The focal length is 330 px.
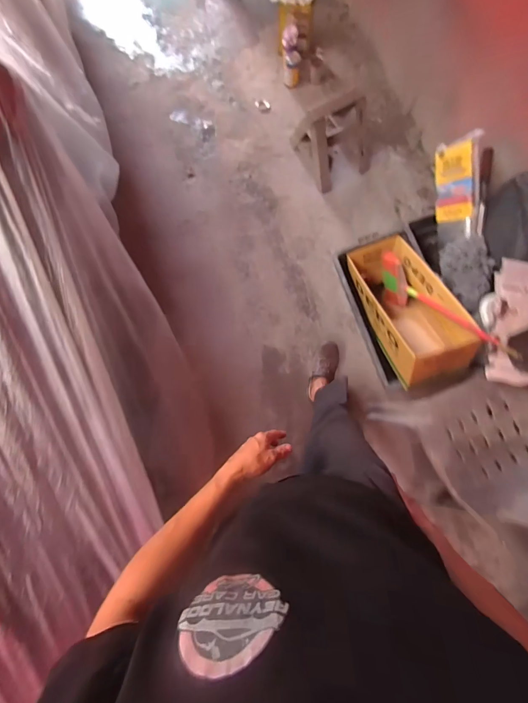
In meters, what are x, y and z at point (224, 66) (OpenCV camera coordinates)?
(-0.194, -1.436, 1.587)

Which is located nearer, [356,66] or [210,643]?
[210,643]

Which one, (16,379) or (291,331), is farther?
(291,331)

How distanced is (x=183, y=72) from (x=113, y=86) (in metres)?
0.350

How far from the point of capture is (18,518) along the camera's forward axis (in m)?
0.507

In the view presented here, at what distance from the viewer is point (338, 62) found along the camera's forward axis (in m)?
1.609

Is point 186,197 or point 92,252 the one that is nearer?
point 92,252

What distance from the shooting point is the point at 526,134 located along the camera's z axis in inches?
40.52

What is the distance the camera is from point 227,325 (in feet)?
4.776

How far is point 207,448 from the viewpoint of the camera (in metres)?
1.181

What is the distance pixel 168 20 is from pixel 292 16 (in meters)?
0.718

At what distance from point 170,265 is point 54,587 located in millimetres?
1217

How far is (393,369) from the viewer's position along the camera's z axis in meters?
1.167

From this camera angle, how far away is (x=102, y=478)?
56.7cm

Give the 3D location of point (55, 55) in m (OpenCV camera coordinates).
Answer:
(-0.666, -0.952, 1.019)

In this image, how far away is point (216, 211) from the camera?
1.474 meters

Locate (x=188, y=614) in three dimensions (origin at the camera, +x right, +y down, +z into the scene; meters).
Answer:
(-0.057, 0.201, 0.260)

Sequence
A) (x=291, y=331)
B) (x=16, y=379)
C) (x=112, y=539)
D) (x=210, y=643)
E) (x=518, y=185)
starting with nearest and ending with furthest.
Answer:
(x=210, y=643), (x=16, y=379), (x=112, y=539), (x=518, y=185), (x=291, y=331)

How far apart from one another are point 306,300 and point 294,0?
1.245 m

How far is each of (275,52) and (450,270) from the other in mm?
1398

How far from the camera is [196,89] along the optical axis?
5.159 ft

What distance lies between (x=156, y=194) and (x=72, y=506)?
55.48 inches

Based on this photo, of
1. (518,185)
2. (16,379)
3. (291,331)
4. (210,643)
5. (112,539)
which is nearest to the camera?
(210,643)
